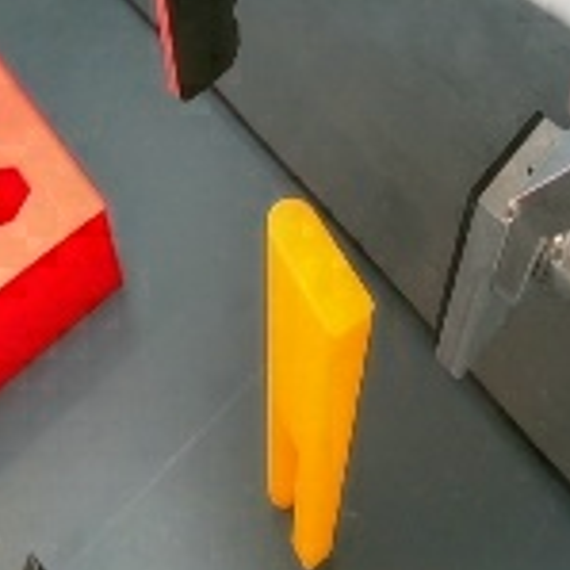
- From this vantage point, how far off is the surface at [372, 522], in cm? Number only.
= 29.0
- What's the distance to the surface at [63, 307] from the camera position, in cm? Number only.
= 32.8
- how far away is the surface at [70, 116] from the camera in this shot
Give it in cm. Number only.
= 42.1
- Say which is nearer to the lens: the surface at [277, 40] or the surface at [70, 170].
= surface at [70, 170]
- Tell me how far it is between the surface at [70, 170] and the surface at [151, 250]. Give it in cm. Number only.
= 6.1
